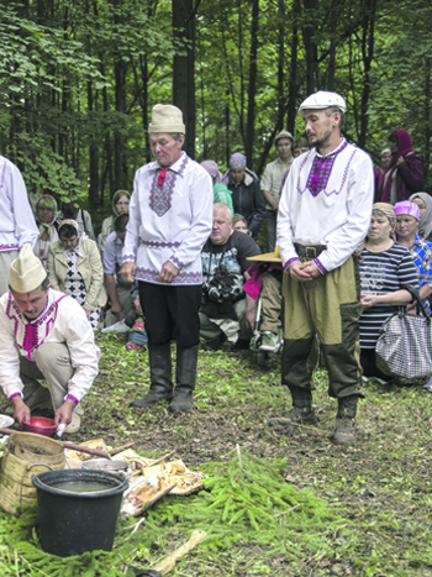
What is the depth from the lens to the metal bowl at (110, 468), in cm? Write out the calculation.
Opposite edges: (82, 462), (132, 472)
True span across the view: about 27.0 cm
Apparent span = sqrt((132 - 82)^2 + (472 - 462)^2) = 51 px
Focal length: about 670 px
Depth = focal length * true span / apparent span = 670 * 27.0 / 51 = 354.7 cm
